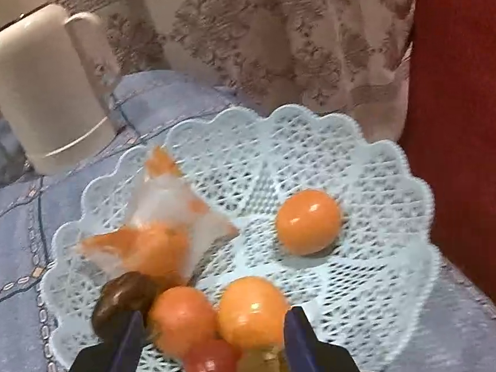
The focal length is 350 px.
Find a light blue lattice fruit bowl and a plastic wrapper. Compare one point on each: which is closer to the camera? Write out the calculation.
Light blue lattice fruit bowl: pixel (362, 295), depth ≈ 17.5 cm
Plastic wrapper: pixel (171, 228), depth ≈ 20.1 cm
Comparison: 17.5 < 20.1
Answer: light blue lattice fruit bowl
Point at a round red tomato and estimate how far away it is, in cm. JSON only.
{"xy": [209, 363], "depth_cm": 15.3}
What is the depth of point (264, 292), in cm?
16.7
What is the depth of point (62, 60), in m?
0.32
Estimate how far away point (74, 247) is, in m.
0.21
